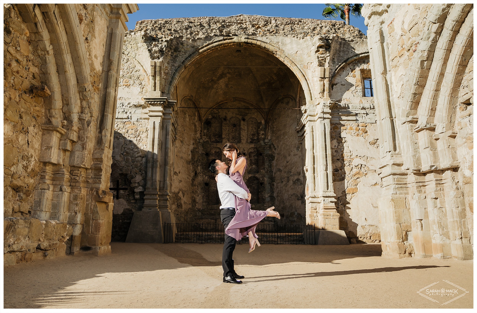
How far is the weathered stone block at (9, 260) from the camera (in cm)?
440.6
